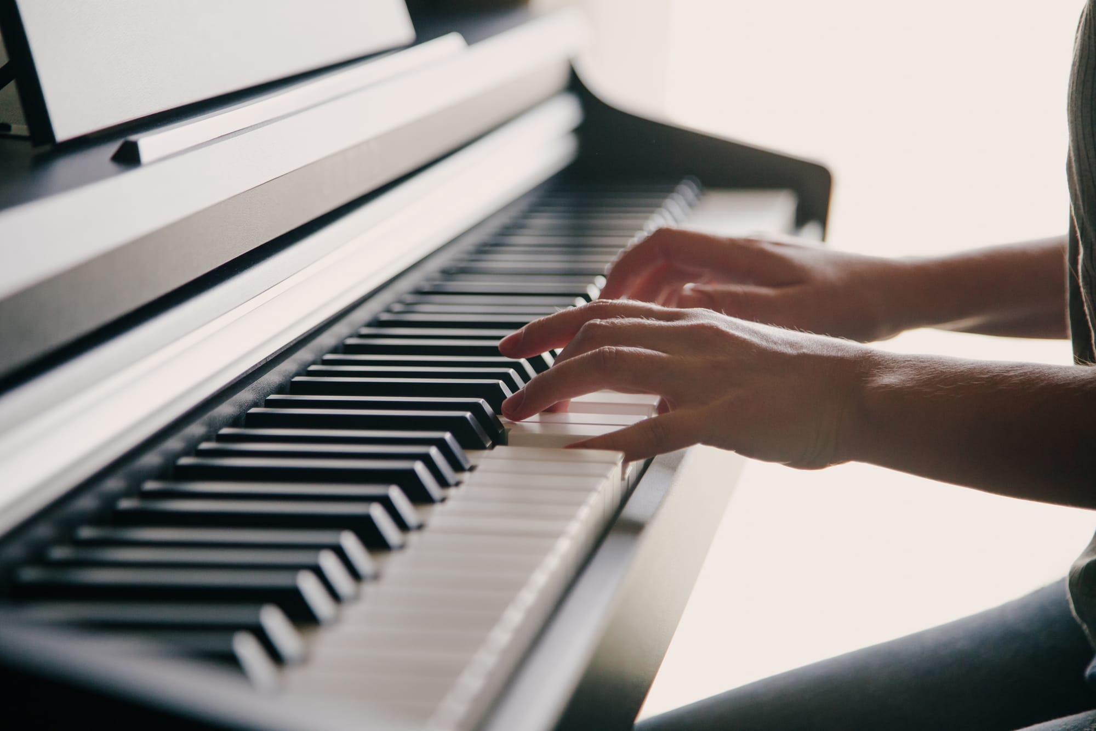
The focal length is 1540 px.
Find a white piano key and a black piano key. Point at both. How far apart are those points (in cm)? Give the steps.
White piano key: pixel (578, 418), depth: about 55.9 cm
Black piano key: pixel (182, 587), depth: about 42.1 cm
Difference across the image: about 11.8 cm
Depth difference = 55.9 - 42.1 = 13.8 cm
Distance = sqrt(difference across the image^2 + depth difference^2) = sqrt(11.8^2 + 13.8^2) = 18.2 cm
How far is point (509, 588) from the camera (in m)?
0.43
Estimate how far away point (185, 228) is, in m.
0.50
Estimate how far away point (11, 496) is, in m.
0.42
